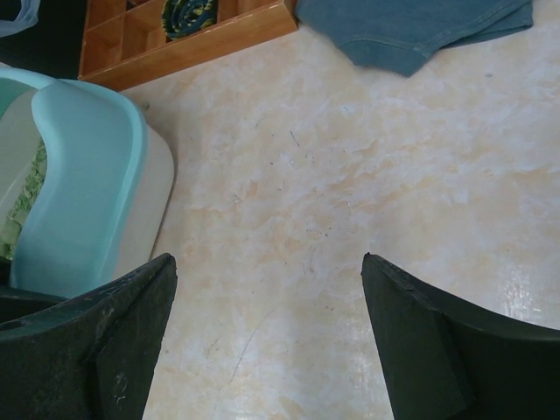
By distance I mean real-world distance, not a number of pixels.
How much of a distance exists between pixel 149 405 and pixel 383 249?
33.7 centimetres

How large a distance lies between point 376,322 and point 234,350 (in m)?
0.29

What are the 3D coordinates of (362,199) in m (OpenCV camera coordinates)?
(0.085, -0.013, 0.352)

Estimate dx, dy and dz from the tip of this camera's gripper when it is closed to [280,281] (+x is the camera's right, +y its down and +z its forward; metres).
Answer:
(0.004, 0.054, 0.225)

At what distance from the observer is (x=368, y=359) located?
0.32 m

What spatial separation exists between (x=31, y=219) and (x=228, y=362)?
9.72 inches

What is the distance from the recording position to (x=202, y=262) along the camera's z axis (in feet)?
1.38

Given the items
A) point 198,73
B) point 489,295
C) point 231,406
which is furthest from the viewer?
point 198,73

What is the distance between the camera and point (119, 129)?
371mm

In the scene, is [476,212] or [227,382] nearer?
[476,212]

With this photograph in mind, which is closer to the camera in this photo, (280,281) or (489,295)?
(489,295)

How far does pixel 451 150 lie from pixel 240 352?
30.3 centimetres

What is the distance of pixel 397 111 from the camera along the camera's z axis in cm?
35.3

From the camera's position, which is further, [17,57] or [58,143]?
[17,57]

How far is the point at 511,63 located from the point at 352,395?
0.34 meters

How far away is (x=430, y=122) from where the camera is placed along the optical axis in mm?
337

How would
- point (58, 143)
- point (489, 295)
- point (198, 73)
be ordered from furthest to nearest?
point (198, 73) → point (58, 143) → point (489, 295)

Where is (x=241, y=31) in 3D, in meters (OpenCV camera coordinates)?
(-0.048, -0.226, 0.424)

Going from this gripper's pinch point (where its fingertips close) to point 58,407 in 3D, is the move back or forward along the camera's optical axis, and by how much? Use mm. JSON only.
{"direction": "back", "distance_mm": 81}

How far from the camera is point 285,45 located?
0.43 m

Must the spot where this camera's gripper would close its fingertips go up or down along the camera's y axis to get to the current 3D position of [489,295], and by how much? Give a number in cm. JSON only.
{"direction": "down", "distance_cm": 5.0}

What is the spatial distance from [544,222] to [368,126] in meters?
0.18

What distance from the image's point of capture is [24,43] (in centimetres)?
49.6

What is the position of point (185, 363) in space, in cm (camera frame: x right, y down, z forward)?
(-11.1, 17.8, 40.3)

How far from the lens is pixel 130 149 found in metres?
0.38

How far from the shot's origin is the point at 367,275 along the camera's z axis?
0.454 ft

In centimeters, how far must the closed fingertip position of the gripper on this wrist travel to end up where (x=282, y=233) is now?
23.4
